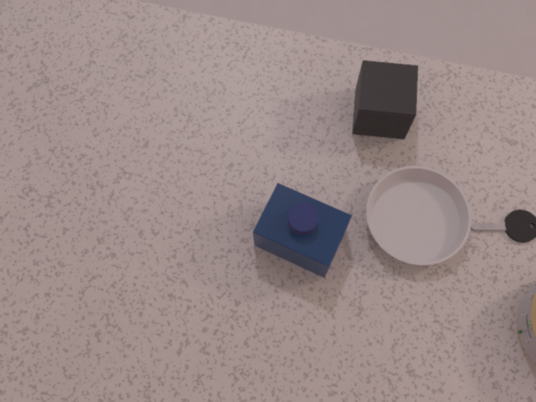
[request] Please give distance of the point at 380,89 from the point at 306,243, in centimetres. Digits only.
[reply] 14
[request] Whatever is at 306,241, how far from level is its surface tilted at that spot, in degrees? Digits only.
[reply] 0
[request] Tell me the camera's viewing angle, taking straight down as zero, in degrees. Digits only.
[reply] 20
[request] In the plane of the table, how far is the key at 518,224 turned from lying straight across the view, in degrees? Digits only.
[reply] 18
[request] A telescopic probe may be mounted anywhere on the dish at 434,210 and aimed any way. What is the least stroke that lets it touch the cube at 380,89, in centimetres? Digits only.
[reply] 3
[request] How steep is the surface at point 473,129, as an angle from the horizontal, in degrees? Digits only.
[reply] 0
